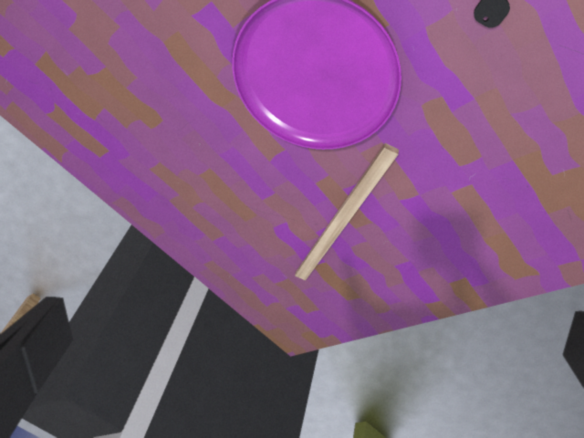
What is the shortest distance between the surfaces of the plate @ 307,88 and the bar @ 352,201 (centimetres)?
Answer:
2.1 cm
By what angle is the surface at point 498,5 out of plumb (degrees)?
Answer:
90°
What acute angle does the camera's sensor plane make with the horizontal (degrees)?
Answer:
46°
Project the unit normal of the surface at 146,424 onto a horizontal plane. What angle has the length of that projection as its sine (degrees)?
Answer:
90°
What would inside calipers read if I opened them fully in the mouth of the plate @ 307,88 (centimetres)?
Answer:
14.6 cm
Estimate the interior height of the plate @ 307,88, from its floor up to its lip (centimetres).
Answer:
1.0 cm
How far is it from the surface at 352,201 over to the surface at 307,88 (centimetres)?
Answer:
13.5 cm
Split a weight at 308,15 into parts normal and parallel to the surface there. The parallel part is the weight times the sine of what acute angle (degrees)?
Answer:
0°
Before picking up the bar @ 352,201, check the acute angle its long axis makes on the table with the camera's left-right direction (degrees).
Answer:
68°
